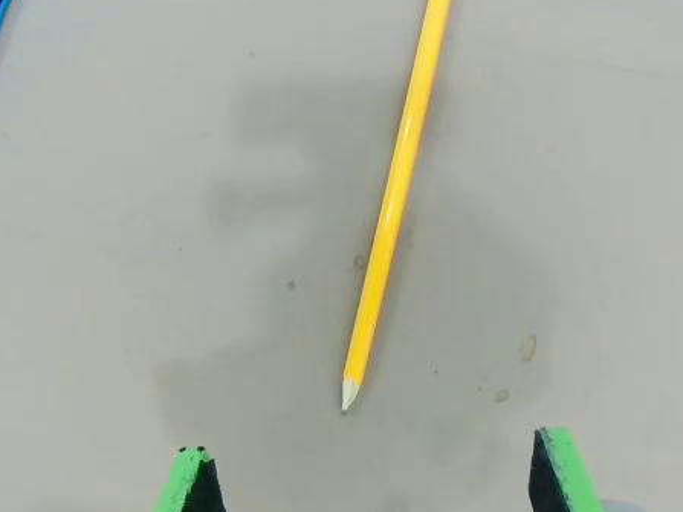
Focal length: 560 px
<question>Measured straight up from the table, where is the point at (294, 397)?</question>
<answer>About 0 millimeters.</answer>
